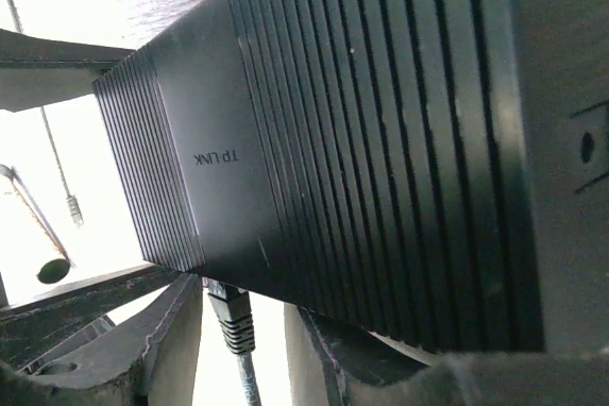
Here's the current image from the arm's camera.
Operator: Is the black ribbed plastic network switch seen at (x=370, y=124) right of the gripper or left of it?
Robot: Right
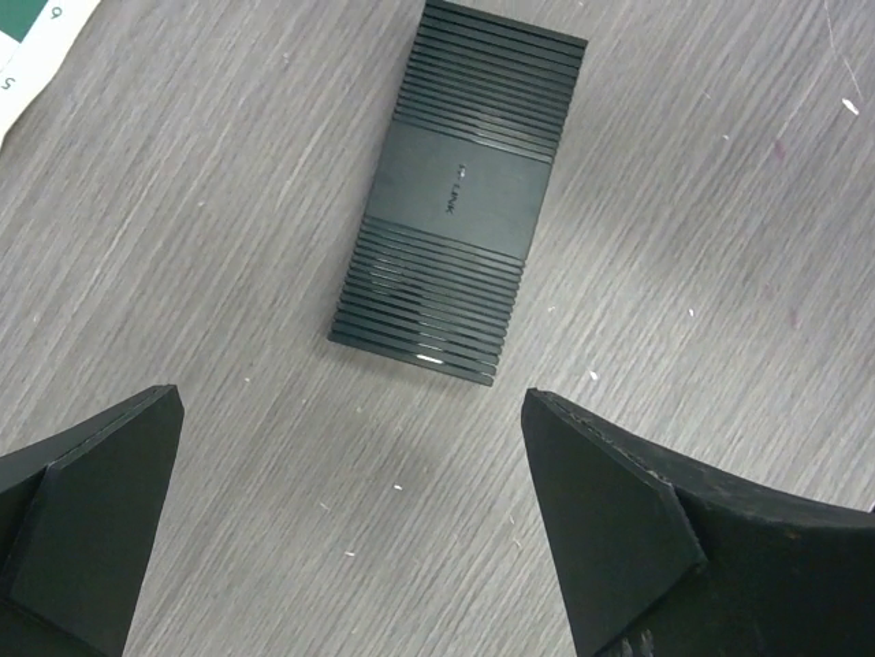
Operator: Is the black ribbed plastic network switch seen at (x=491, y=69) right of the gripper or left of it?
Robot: Right
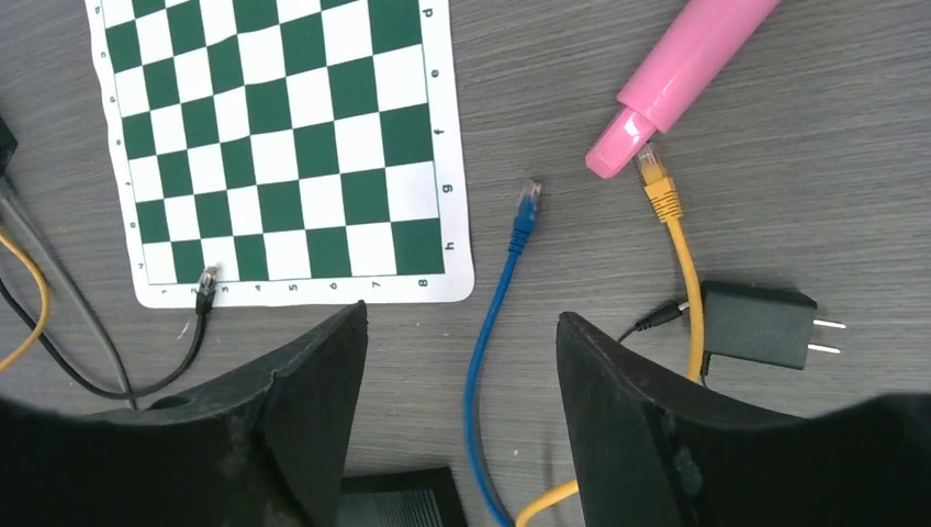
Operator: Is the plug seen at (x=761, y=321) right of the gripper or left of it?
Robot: Right
